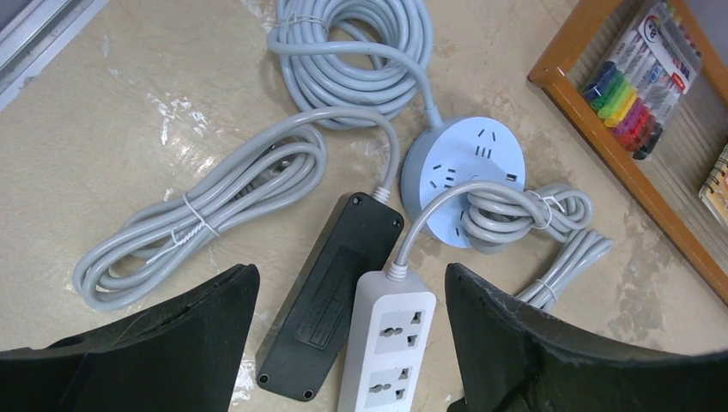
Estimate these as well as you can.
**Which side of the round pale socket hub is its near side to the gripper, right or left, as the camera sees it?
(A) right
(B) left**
B

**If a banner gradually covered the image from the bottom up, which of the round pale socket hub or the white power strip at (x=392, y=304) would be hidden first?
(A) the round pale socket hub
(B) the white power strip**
B

